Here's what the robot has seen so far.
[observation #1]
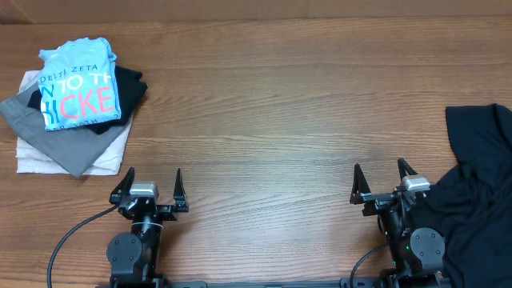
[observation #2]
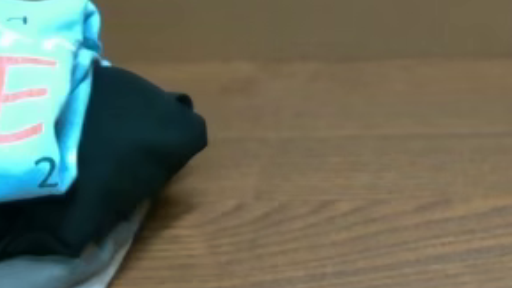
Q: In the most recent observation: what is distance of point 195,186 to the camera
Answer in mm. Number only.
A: 428
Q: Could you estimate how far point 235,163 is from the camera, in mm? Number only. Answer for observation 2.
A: 450
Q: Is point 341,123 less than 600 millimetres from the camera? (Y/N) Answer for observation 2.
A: Y
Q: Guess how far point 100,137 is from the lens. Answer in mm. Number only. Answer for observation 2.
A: 320
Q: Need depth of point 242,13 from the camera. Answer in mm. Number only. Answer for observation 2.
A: 591
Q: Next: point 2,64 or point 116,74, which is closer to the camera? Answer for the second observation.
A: point 2,64
